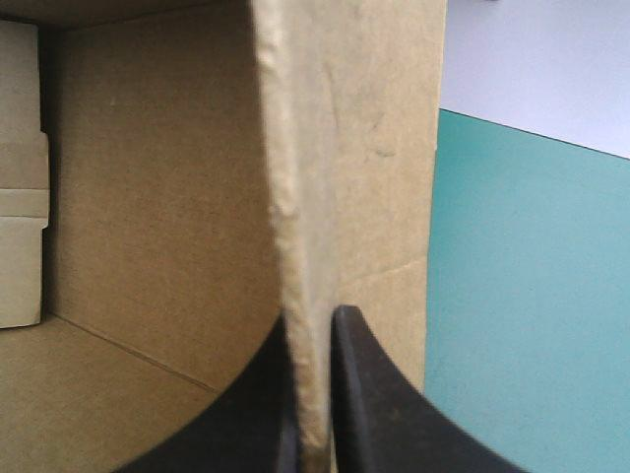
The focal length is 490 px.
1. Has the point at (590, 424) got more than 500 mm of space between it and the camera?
nope
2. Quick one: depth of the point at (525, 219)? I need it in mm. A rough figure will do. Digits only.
509
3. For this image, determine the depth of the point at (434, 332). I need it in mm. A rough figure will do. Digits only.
465
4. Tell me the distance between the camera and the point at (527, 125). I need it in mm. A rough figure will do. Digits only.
580
